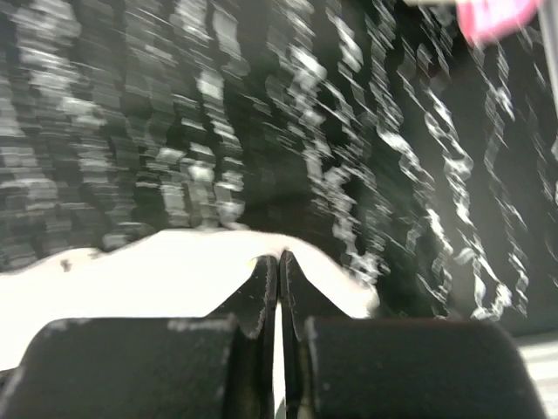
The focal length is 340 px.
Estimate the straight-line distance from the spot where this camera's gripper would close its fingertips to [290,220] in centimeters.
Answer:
29.2

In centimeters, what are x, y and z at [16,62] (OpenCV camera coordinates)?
(-38.8, -22.0, 49.2)

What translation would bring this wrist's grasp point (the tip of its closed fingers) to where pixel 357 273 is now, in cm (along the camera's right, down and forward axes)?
(9.6, 5.7, 28.3)

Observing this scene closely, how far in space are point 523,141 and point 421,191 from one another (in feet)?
0.413

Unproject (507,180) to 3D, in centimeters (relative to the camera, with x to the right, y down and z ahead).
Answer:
(26.4, -3.9, 39.6)

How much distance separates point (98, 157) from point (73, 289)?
0.772ft

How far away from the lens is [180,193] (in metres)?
0.464

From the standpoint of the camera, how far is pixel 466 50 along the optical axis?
39.4 centimetres

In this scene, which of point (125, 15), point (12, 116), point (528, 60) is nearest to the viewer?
point (528, 60)

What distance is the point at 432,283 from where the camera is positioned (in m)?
0.418

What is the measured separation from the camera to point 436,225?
1.354 ft

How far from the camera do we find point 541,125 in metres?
0.386

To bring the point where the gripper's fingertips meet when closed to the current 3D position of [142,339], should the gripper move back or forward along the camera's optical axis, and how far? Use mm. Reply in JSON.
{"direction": "back", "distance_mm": 117}

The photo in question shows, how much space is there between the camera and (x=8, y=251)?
516 mm

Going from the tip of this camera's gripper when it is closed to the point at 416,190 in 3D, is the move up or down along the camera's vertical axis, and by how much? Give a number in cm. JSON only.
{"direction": "up", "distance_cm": 4.7}

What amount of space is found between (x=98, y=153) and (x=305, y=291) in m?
0.479

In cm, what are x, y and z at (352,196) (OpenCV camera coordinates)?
(8.7, -2.0, 42.6)

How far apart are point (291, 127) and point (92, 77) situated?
292 mm

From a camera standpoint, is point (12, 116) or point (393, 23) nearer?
point (393, 23)

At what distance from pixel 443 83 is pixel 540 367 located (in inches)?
14.08

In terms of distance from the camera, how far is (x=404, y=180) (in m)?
0.415

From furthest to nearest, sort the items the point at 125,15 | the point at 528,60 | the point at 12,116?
the point at 12,116
the point at 125,15
the point at 528,60

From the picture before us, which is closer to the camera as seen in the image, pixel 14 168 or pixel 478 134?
pixel 478 134

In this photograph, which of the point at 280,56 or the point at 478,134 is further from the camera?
the point at 280,56

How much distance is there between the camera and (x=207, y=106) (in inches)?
17.69

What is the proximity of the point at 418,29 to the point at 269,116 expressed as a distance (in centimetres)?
20.5

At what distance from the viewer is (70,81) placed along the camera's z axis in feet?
1.575
